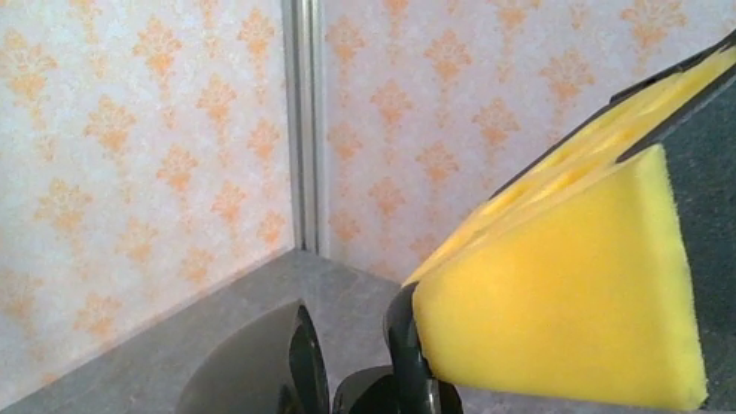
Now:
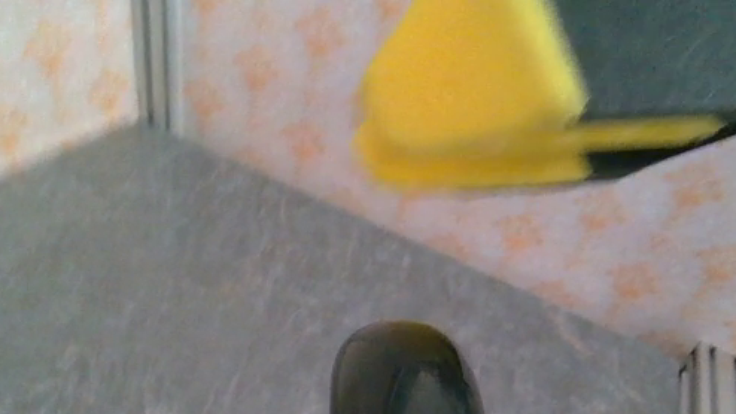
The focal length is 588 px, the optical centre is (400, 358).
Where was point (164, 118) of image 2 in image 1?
[314, 244]
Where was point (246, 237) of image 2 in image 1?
[380, 336]
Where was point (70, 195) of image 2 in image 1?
[241, 312]
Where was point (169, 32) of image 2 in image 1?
[318, 177]
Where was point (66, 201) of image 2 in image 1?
[238, 317]
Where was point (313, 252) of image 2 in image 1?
hidden
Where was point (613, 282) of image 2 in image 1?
out of view
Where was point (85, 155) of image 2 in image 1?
[253, 280]
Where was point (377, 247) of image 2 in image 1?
hidden
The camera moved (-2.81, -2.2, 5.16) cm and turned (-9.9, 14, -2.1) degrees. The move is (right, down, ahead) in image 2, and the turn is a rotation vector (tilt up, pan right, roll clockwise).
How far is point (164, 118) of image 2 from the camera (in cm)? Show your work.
Match in image 1: (314, 244)
Lens distortion: small
Corrected for the turn = (314, 244) rotated by (9.9, -14, 2.1) degrees = (156, 114)
Parallax in x = 156 - 164 = -8 px, too small to triangulate
Estimated depth: about 73.6 cm
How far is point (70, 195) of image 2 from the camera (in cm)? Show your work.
Match in image 1: (241, 312)
Lens distortion: small
Corrected for the turn = (241, 312) rotated by (9.9, -14, 2.1) degrees = (68, 186)
Parallax in y = 186 - 195 = -9 px, too small to triangulate
Estimated depth: about 58.4 cm
